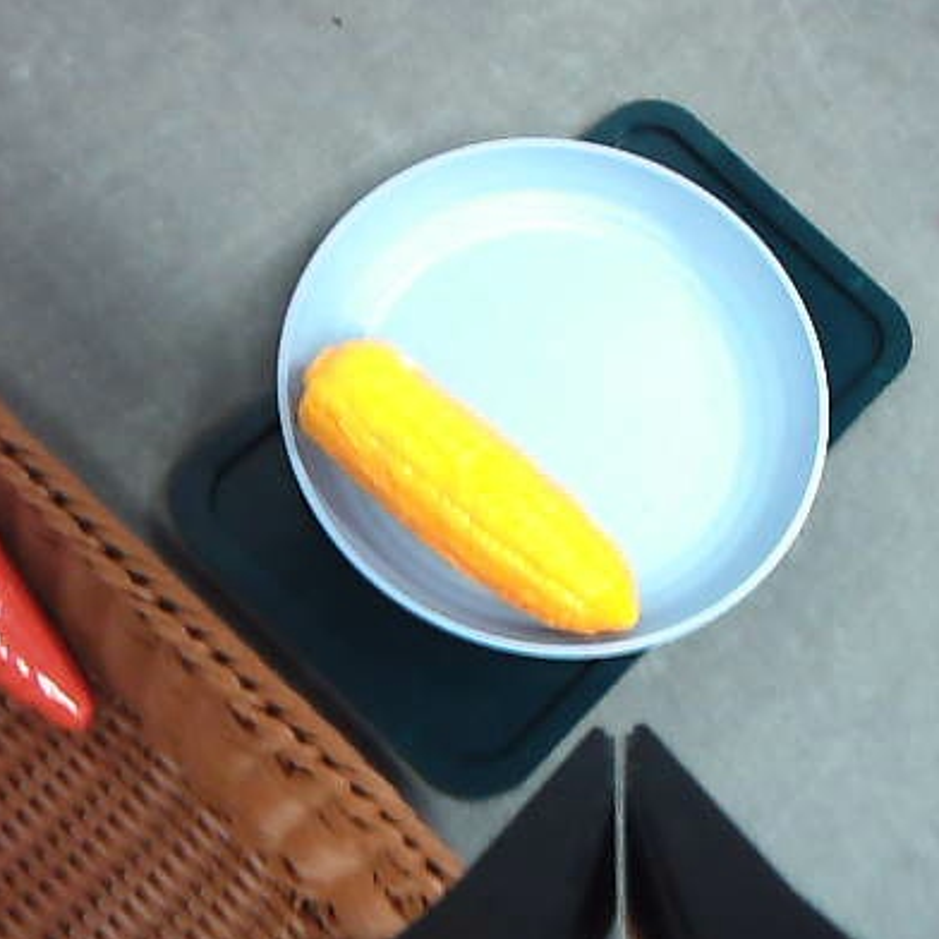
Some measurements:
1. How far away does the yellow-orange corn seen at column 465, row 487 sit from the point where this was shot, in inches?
Approximately 14.2 inches.
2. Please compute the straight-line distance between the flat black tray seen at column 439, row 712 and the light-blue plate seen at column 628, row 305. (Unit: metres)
The distance is about 0.177 metres.
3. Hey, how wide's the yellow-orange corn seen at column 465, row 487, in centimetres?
Roughly 4.4 centimetres.
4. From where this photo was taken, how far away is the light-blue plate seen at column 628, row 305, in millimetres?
439 millimetres, roughly.
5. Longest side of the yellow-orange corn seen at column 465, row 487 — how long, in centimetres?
Maybe 14.1 centimetres.
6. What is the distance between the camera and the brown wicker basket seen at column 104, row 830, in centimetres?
The depth is 34.1 centimetres.
